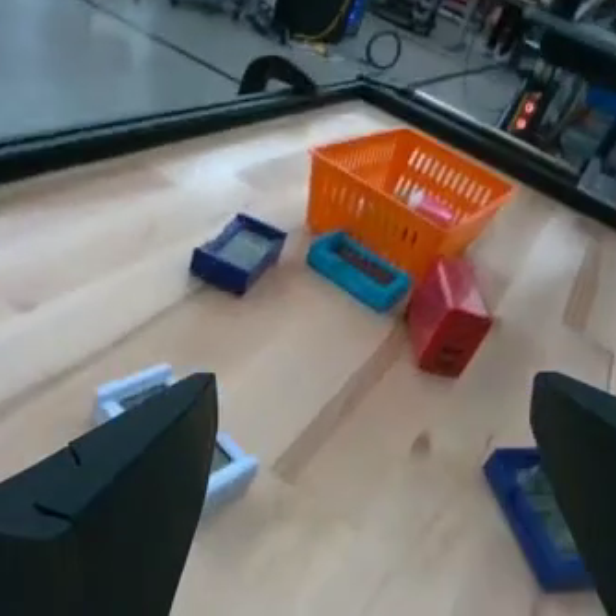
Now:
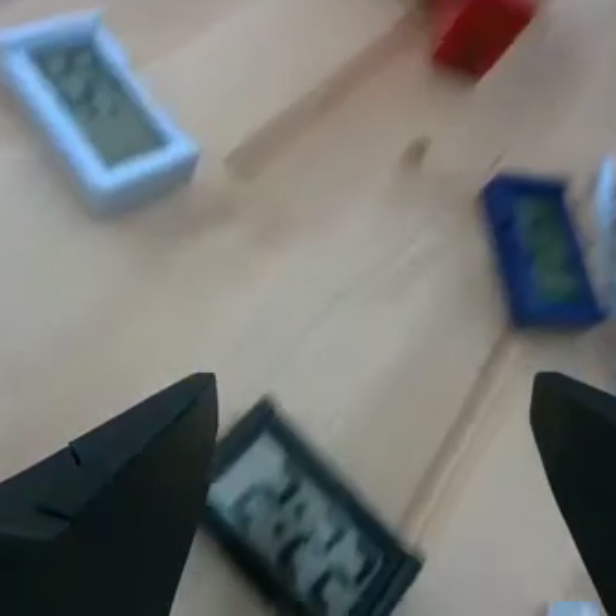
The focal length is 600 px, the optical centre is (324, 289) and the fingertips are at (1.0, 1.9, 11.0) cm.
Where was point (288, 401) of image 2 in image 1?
out of view
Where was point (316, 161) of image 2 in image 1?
[345, 460]
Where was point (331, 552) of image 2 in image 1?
out of view
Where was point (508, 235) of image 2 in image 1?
[517, 502]
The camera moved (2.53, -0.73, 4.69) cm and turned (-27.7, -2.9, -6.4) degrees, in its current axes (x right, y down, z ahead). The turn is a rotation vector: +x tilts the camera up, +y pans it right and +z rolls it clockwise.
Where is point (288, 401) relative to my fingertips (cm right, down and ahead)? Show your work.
Same point in image 1: out of view, so can't triangulate
Depth ≈ 18.0 cm
Right of the camera = (x − centre x) × depth / focal length = (288 − 324) × 18.0 / 600 = -1.1 cm
Down from the camera = (y − centre y) × depth / focal length = (401 − 289) × 18.0 / 600 = 3.4 cm
Offset = (right, down, depth) − fingertips = (-1.1, 3.4, 18.0) − (1.0, 1.9, 11.0) = (-2.1, 1.5, 7.0) cm
Would closing now pinch that exact spot? no
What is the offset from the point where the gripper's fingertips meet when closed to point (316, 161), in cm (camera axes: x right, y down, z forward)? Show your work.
Same point in image 1: (345, 460)
Lens distortion: small
Corrected for the turn = (345, 460) rotated by (27.7, 2.9, 6.4) degrees = (373, 167)
Shift in x = 373 − 316 = 57 px
Pixels from centre = 373 − 324 = 49 px
Depth = (focal length × move right − pixels from centre × move ahead) / shift = (600 × 2.53 − 49 × 4.69) / 57 = (1518 − 229.81) / 57 = 1288.19 / 57 = 22.6 cm
Right of the camera = (x − centre x) × depth / focal length = (316 − 324) × 22.6 / 600 = -0.3 cm
Down from the camera = (y − centre y) × depth / focal length = (161 − 289) × 22.6 / 600 = -4.8 cm
Offset = (right, down, depth) − fingertips = (-0.3, -4.8, 22.6) − (1.0, 1.9, 11.0) = (-1.3, -6.7, 11.6) cm
Would closing now pinch that exact spot? no
